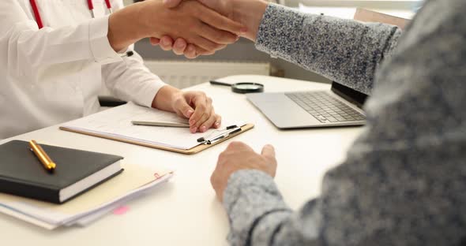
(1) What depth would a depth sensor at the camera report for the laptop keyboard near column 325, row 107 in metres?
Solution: About 1.36 m from the camera.
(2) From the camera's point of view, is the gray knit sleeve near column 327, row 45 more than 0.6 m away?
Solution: Yes
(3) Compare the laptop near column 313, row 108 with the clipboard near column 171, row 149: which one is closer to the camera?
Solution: The clipboard, it seems.
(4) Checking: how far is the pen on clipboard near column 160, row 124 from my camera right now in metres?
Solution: Around 1.23 m.
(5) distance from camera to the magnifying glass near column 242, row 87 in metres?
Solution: It's roughly 1.54 m from the lens.
